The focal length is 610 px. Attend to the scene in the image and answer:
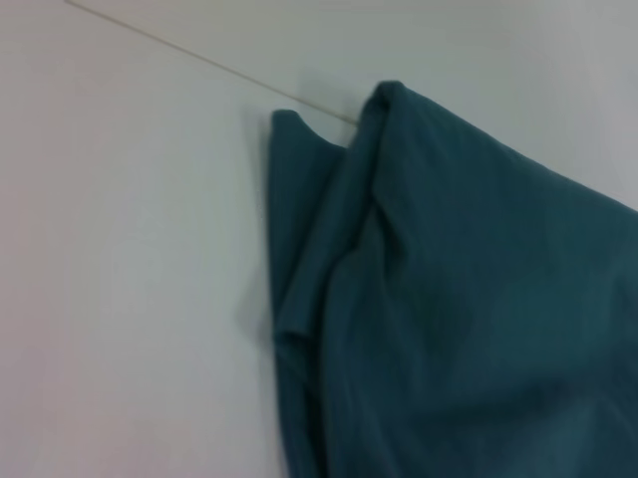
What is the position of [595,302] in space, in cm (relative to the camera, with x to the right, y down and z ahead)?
(15.8, 3.3, 34.3)

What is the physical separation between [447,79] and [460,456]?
26.3 centimetres

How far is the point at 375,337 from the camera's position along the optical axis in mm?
247

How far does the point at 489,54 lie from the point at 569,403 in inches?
11.28

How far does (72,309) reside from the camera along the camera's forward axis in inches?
7.69

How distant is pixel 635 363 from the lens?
33.7cm

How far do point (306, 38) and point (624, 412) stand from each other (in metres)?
0.262

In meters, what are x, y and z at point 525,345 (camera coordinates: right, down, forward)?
(0.097, 0.046, 0.277)

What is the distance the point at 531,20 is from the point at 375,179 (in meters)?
0.359

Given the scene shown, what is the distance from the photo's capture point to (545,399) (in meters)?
0.268

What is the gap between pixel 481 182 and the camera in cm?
33.1

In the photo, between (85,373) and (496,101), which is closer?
(85,373)

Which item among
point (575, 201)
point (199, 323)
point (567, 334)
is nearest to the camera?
point (199, 323)

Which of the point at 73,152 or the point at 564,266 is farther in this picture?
the point at 564,266

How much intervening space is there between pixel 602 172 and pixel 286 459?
35.4cm

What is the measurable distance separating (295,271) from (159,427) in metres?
0.085

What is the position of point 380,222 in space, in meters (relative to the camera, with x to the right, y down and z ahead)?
(0.029, -0.009, 0.263)

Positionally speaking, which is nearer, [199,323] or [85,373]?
[85,373]

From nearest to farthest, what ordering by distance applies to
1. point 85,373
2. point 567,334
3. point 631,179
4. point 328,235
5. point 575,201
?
point 85,373
point 328,235
point 567,334
point 575,201
point 631,179

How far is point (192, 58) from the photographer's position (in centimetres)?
29.0

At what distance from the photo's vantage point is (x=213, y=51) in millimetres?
300

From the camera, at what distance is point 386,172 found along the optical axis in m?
0.277

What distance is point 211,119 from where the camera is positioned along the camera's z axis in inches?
10.81
